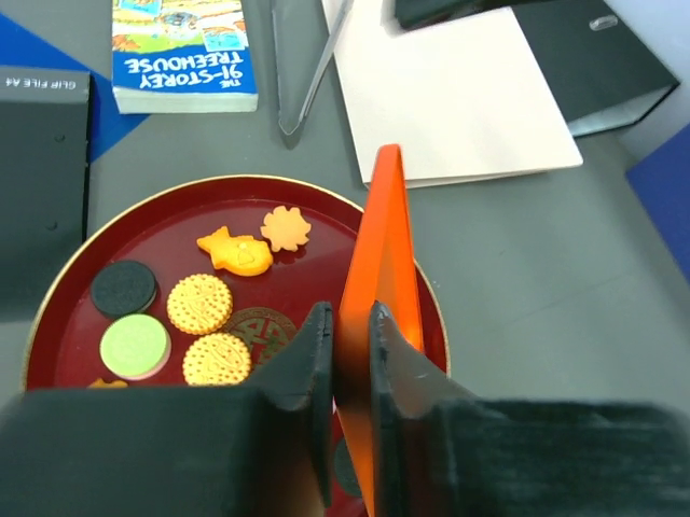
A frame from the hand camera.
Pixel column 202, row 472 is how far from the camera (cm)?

Approx. 3 centimeters.

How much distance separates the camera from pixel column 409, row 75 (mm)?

Approx. 486 millimeters.

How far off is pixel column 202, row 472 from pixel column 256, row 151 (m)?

Approx. 0.41 meters.

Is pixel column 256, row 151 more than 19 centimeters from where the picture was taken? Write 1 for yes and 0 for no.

1

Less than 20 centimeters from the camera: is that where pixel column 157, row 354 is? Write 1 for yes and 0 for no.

0

